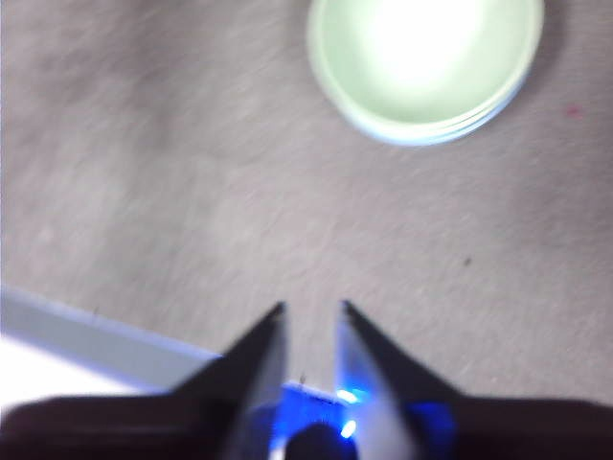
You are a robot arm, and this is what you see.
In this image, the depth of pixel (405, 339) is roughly 13.2 in.
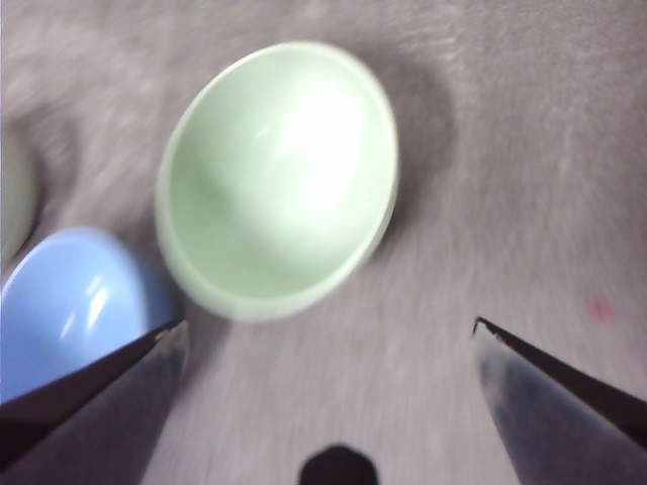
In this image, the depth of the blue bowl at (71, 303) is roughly 12.5 in.
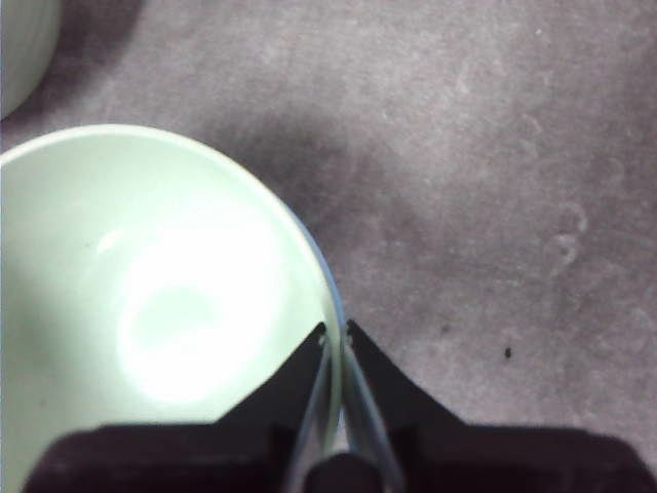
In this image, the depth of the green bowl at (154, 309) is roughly 6.9 in.
